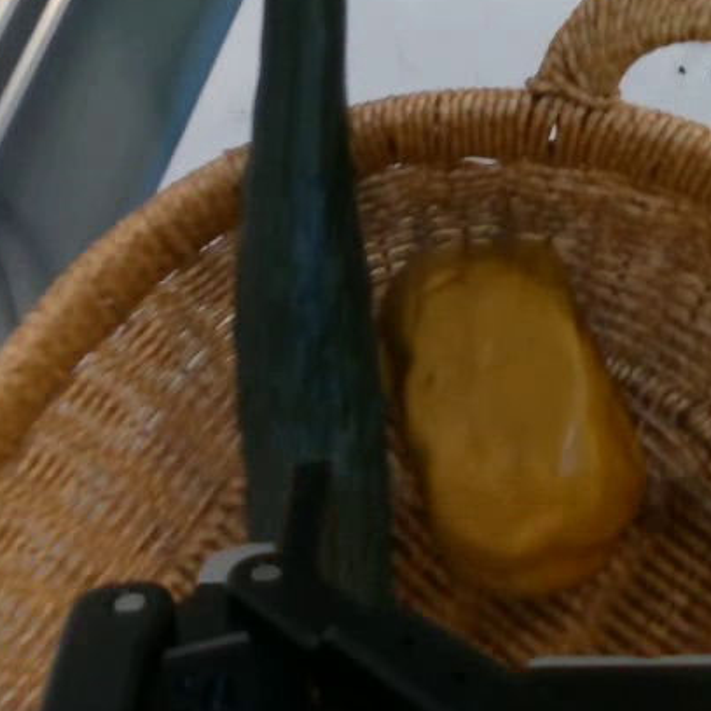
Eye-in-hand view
Would the yellow pepper turn out too wide for fingers spreading to 4 centimeters? Reply YES or NO.
YES

Relative to the yellow pepper, which way is the cucumber in the photo: right or left?
left

Take the cucumber as the reference point: in the frame, is the yellow pepper up or down from it?
down

